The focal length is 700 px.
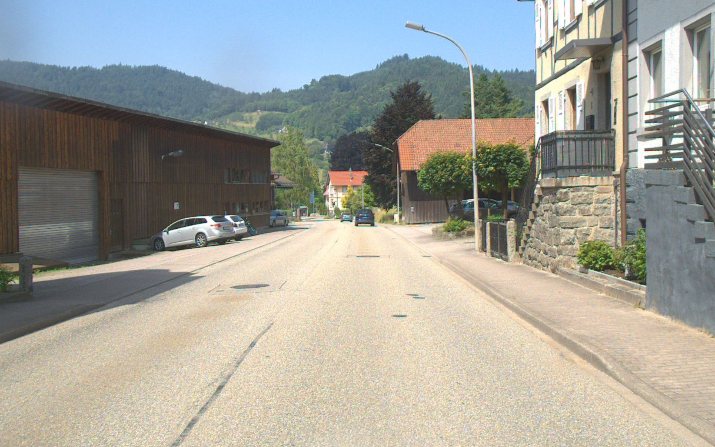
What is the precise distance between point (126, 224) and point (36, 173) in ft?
23.5

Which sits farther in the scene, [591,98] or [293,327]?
[591,98]

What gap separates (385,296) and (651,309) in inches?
181

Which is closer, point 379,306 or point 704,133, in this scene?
point 704,133

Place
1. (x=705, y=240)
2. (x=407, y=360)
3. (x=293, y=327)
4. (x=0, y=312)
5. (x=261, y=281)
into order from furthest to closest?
1. (x=261, y=281)
2. (x=0, y=312)
3. (x=293, y=327)
4. (x=705, y=240)
5. (x=407, y=360)

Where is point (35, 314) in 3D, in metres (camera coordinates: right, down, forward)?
(-5.04, 1.35, 11.06)

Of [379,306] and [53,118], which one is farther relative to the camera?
[53,118]

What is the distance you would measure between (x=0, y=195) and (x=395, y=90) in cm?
5388

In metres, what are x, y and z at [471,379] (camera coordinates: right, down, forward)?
(1.06, 1.38, 6.57)

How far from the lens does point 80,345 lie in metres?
8.82

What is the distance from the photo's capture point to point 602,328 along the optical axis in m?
8.57

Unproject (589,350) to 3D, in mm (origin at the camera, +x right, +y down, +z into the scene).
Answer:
(2488, 1297, 7529)

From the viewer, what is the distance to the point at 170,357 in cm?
763

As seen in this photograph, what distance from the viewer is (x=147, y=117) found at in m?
37.2

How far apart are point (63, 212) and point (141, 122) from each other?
7.47m

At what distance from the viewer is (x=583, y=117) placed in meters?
16.7

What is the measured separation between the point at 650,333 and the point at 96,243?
31464 millimetres

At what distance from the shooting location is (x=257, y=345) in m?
7.97

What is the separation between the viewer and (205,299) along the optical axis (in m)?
12.7

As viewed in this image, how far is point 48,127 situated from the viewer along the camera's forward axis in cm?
3071

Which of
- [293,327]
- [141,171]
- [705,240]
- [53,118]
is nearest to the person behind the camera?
[705,240]

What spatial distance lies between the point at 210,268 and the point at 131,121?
63.3ft

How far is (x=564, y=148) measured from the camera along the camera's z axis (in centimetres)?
1458
